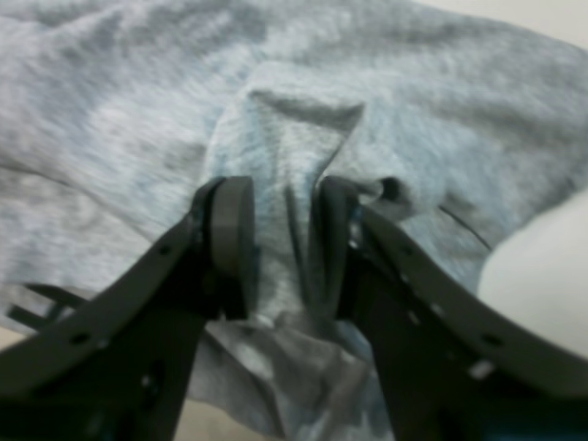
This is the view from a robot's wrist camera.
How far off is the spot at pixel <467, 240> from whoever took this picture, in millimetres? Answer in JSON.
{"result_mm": 133}
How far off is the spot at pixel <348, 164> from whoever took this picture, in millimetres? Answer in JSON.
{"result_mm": 112}
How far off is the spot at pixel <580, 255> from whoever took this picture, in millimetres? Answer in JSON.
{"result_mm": 167}
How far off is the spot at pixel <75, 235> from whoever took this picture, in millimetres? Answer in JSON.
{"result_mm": 130}
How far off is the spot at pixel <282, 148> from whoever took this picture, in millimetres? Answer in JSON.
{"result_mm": 116}
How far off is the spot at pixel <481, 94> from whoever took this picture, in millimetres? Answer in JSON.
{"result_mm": 121}
